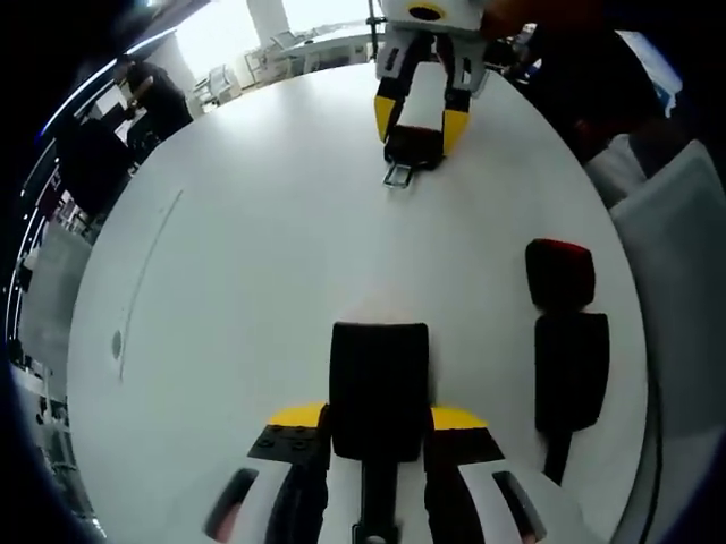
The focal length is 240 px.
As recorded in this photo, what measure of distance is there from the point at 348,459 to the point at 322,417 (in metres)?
0.057

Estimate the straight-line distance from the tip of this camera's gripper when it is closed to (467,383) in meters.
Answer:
0.056

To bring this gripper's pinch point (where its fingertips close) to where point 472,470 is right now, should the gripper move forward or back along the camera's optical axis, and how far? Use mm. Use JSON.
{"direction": "back", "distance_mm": 66}

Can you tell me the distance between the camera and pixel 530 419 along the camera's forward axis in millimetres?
112

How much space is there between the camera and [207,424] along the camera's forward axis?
129 millimetres

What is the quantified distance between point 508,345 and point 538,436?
0.070 m

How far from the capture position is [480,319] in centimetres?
14.2

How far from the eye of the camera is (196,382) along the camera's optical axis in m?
0.142

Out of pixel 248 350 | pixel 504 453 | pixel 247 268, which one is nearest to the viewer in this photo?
pixel 504 453

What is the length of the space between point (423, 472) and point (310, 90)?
20.73 inches

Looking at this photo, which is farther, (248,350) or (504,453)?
(248,350)

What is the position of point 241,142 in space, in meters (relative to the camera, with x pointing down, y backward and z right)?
(-0.210, -0.260, -0.188)

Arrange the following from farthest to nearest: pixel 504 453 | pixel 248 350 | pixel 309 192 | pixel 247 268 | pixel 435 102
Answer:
pixel 435 102 → pixel 309 192 → pixel 247 268 → pixel 248 350 → pixel 504 453

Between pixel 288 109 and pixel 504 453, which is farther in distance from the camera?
pixel 288 109

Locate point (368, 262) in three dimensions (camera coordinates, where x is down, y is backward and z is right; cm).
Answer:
(-1.8, -16.5, -0.3)

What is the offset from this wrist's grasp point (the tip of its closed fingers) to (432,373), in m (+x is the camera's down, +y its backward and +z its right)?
(-0.008, -0.018, 0.032)

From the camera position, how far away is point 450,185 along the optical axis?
18.5 centimetres

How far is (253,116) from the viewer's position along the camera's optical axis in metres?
0.296

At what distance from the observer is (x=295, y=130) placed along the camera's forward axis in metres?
0.247

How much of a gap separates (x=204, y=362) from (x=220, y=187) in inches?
7.74

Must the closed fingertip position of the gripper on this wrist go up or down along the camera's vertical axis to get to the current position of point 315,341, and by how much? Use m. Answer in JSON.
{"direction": "up", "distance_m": 0.025}

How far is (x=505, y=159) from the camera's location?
19.6 cm

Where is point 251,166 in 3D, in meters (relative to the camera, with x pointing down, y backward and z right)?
(-0.143, -0.228, -0.141)

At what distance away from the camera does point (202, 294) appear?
0.171 m

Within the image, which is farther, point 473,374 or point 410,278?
point 410,278

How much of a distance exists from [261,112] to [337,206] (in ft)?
1.003

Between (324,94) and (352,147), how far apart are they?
0.194m
